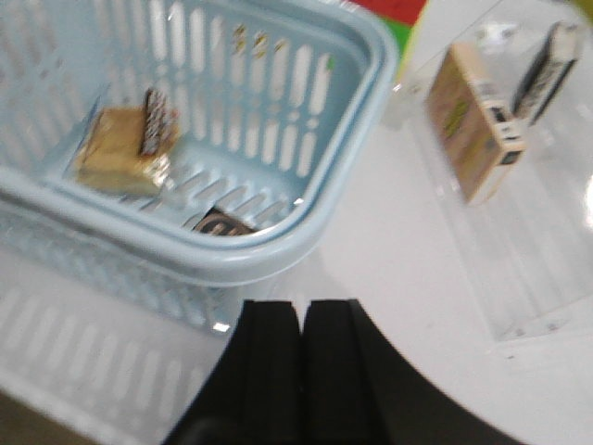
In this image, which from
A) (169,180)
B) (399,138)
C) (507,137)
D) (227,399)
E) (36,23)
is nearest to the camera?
(227,399)

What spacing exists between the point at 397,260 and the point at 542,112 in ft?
0.634

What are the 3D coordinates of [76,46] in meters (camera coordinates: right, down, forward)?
(-0.198, -0.150, 0.420)

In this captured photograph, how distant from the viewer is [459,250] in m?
0.449

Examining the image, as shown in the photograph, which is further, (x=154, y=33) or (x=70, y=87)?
(x=70, y=87)

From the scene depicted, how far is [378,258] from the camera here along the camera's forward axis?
0.437 metres

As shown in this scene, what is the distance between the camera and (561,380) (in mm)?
382

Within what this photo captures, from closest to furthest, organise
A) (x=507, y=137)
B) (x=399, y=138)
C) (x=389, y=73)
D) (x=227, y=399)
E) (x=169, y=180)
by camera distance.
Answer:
(x=227, y=399) < (x=389, y=73) < (x=507, y=137) < (x=169, y=180) < (x=399, y=138)

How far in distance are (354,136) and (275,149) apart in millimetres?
180

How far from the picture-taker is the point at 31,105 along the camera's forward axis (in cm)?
40.5

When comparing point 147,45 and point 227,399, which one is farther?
point 147,45

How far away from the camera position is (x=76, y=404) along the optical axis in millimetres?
344

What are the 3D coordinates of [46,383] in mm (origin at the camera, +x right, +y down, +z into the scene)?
(-188, 131, 351)

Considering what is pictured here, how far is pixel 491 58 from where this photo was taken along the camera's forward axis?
48.5 centimetres

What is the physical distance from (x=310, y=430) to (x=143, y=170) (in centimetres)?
37.2

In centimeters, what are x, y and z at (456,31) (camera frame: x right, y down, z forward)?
(23.2, -25.6, 65.6)

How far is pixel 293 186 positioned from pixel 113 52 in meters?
0.209

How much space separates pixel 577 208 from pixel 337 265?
274 mm

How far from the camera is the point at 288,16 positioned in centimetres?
34.3

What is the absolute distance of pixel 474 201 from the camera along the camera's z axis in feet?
1.544

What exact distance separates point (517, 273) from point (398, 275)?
0.116 meters

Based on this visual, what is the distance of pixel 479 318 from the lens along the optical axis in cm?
40.9

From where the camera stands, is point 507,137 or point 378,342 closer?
point 378,342
